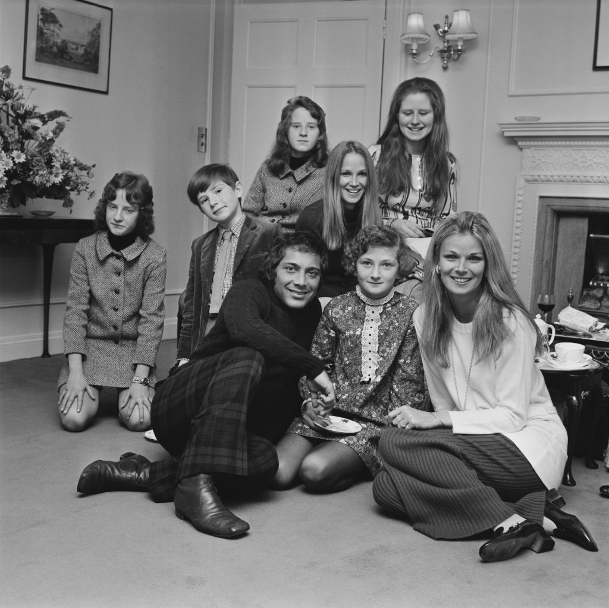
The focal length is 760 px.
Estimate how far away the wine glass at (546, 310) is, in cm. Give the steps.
Edges: (552, 294), (545, 321)
True span ≈ 11.6 cm
Span in pixels = √((552 - 545)² + (321 - 294)²) = 28 px
Depth = focal length × true span / span in pixels = 760 × 11.6 / 28 = 314.9 cm
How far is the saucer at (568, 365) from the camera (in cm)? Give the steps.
Edges: (545, 362), (592, 362)
True span ≈ 16.8 cm
Span in pixels = 592 - 545 = 47 px
Depth = focal length × true span / span in pixels = 760 × 16.8 / 47 = 271.7 cm
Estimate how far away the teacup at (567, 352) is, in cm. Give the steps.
Edges: (554, 352), (584, 352)
True span ≈ 10.5 cm
Span in pixels = 584 - 554 = 30 px
Depth = focal length × true span / span in pixels = 760 × 10.5 / 30 = 266.0 cm
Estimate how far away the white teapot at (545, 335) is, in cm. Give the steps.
Edges: (537, 314), (549, 352)
True span ≈ 15.6 cm
Span in pixels = √((549 - 537)² + (352 - 314)²) = 40 px
Depth = focal length × true span / span in pixels = 760 × 15.6 / 40 = 296.4 cm
